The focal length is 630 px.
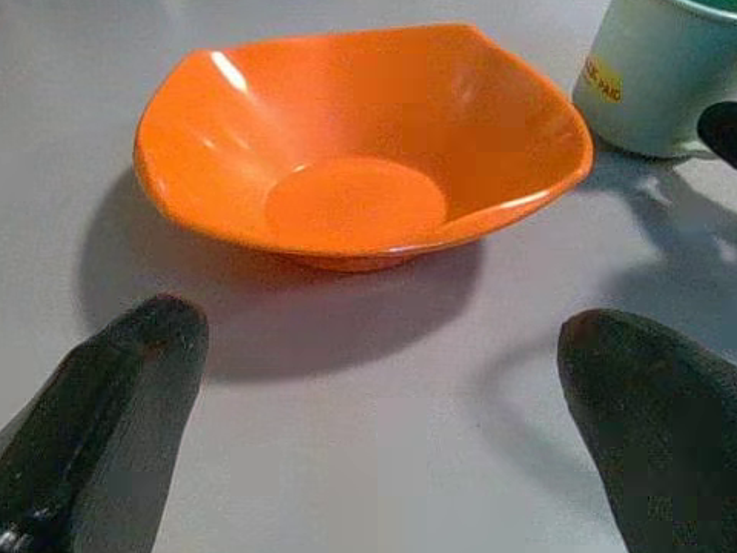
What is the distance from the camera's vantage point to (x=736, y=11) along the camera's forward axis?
33.4cm

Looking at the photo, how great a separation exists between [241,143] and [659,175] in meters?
0.224

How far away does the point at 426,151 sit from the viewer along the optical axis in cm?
33.0

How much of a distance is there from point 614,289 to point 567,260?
1.01 inches

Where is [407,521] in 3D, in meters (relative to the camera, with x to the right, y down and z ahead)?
(0.013, 0.080, 0.207)

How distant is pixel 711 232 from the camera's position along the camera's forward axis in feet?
1.026

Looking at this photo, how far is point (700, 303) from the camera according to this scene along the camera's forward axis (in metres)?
0.280

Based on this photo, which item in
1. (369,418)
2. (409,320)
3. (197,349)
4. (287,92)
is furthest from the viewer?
(287,92)

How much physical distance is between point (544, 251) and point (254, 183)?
5.83 inches

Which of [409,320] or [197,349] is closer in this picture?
[197,349]

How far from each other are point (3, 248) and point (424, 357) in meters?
0.224

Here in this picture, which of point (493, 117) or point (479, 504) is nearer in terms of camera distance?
point (479, 504)

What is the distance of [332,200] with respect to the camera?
0.324 m

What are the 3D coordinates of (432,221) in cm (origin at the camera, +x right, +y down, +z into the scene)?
(3.1, -2.6, 30.7)

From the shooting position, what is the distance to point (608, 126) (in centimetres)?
35.3

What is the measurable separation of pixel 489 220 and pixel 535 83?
100 millimetres

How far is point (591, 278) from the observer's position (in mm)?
290

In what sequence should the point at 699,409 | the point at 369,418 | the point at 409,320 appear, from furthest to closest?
the point at 409,320 > the point at 369,418 > the point at 699,409

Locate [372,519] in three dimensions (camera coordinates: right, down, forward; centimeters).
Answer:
(0.1, 8.0, 20.8)

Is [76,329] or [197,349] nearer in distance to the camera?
[197,349]

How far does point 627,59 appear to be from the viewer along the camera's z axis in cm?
32.3

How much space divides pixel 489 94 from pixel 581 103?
82 mm

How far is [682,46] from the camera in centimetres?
30.1
